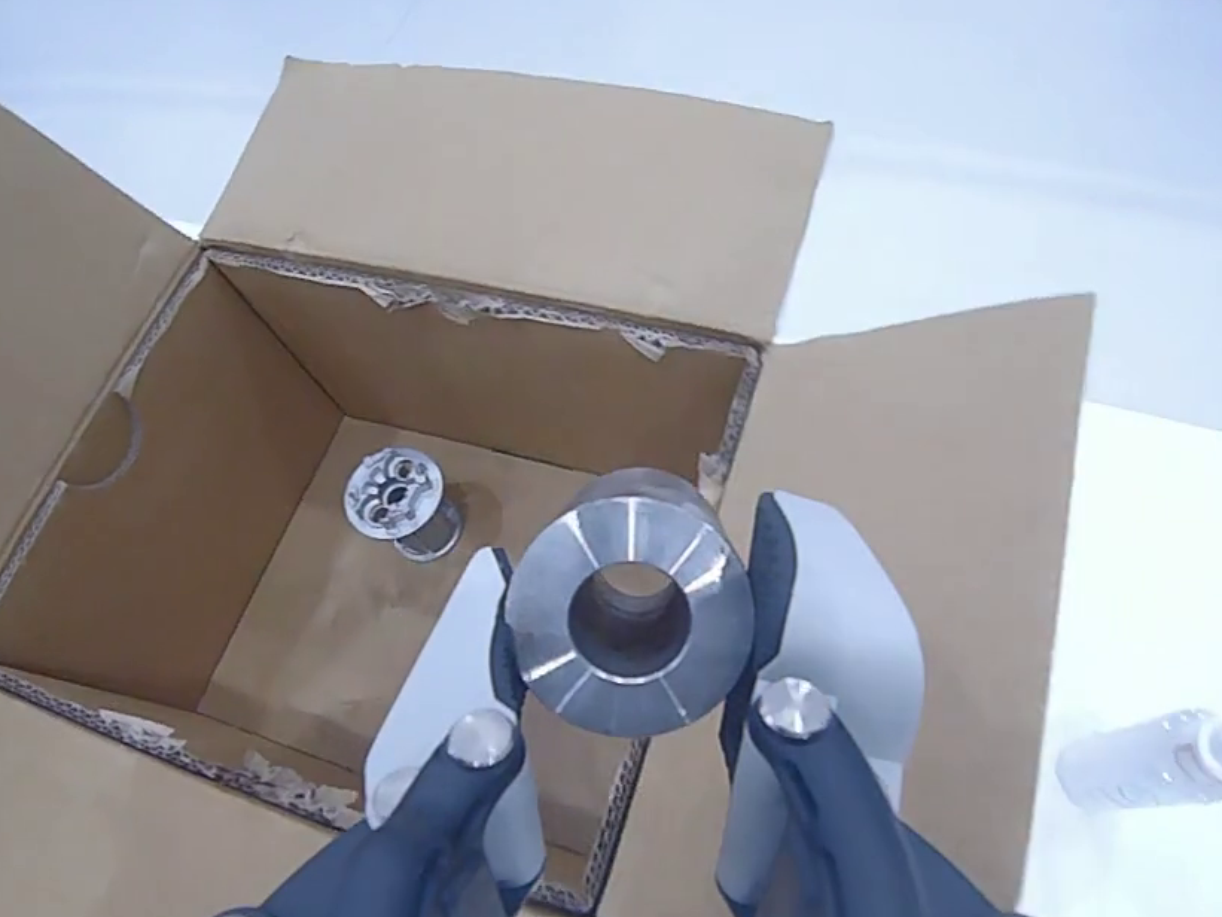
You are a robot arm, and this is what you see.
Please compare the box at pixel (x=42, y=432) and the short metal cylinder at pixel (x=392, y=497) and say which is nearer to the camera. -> The box.
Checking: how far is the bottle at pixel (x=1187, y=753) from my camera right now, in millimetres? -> About 286 millimetres.
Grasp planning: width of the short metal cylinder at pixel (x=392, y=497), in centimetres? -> About 7.1 centimetres.
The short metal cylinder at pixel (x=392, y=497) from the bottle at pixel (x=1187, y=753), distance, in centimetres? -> About 41.0 centimetres.
